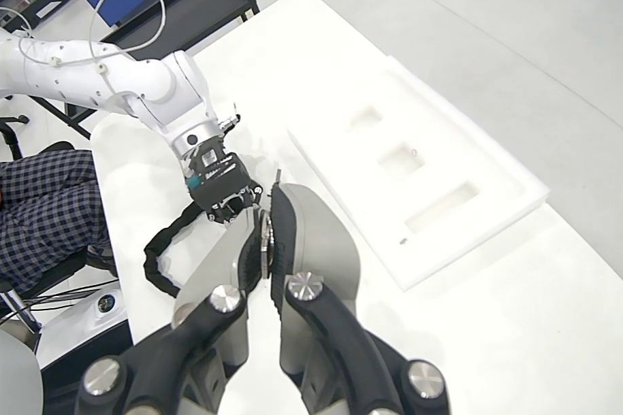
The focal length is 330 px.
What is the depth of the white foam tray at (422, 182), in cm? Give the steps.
True span ≈ 20.7 cm
Opposite edges: (344, 209), (467, 118)
Span in pixels = sqrt((467 - 344)^2 + (209 - 118)^2) = 153 px
Distance = focal length * true span / span in pixels = 330 * 20.7 / 153 = 44.6 cm
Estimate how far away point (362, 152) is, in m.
0.469
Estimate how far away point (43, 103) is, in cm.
107.9
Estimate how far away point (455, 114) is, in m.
0.432
